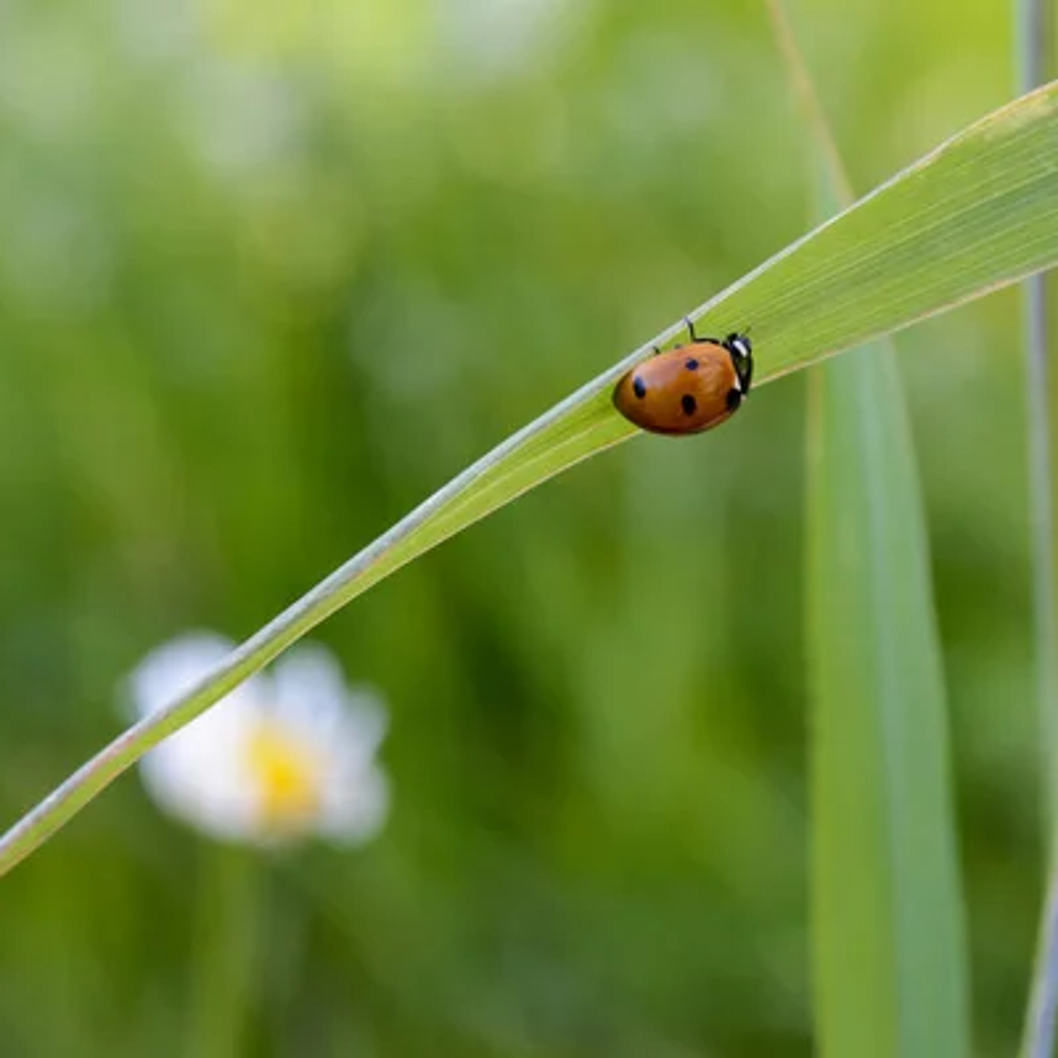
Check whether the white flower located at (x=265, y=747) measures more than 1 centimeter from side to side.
Yes
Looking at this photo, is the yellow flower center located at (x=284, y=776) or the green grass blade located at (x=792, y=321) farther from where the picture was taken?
The yellow flower center
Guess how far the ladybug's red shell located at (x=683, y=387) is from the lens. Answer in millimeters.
151 millimeters
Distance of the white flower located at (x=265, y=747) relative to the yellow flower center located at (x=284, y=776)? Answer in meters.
0.005 meters
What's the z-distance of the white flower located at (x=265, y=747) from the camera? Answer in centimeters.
25.8 centimeters
